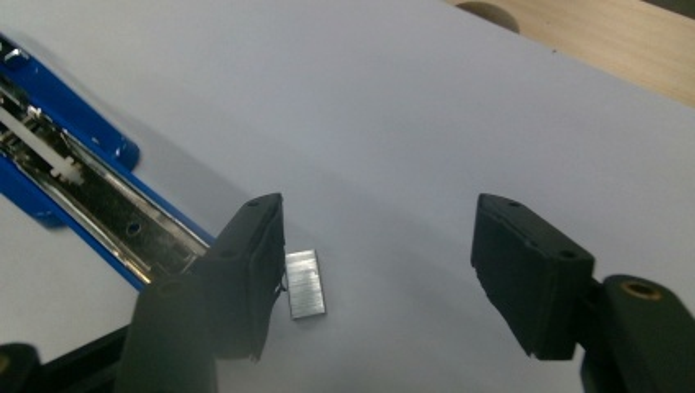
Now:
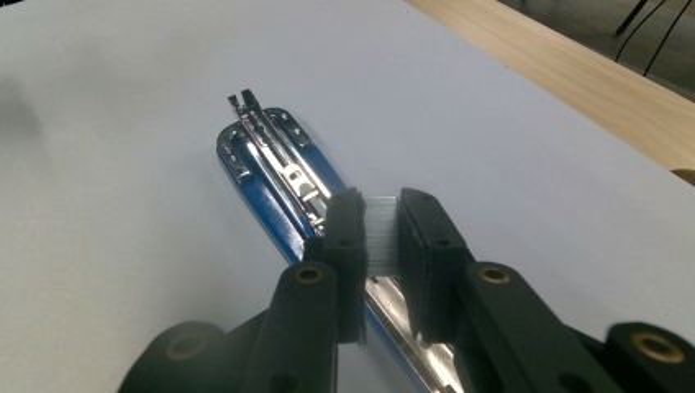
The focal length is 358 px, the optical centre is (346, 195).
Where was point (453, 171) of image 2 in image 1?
[216, 50]
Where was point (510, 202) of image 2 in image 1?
[281, 67]
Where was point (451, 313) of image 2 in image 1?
on the gripper
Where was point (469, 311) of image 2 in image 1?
on the gripper
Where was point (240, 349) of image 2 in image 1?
on the gripper
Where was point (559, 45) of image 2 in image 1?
out of view
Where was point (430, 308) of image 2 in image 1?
on the gripper
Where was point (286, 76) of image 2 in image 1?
out of view
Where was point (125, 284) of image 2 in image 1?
out of view
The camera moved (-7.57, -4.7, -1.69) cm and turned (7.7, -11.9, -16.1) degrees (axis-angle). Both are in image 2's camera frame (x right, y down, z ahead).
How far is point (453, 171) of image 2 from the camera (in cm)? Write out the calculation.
Same point in image 1: (216, 50)
Lens distortion: small
Corrected for the turn = (216, 50) rotated by (-7.7, 11.9, 16.1) degrees = (333, 90)
Disparity in x = 333 − 453 = -120 px
Pixels from centre = 333 − 346 = -13 px
Depth = (focal length × move right − pixels from centre × move ahead) ÷ disparity = (358 × (-7.57) − (-13) × (-1.69)) ÷ (-120) = (-2710.06 − 21.97) ÷ (-120) = -2732.03 ÷ (-120) = 22.8 cm
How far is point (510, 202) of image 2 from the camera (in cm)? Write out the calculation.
Same point in image 1: (281, 67)
Lens distortion: small
Corrected for the turn = (281, 67) rotated by (-7.7, 11.9, 16.1) degrees = (386, 117)
Disparity in x = 386 − 510 = -124 px
Pixels from centre = 386 − 346 = 40 px
Depth = (focal length × move right − pixels from centre × move ahead) ÷ disparity = (358 × (-7.57) − 40 × (-1.69)) ÷ (-124) = (-2710.06 − (-67.6)) ÷ (-124) = -2642.46 ÷ (-124) = 21.3 cm
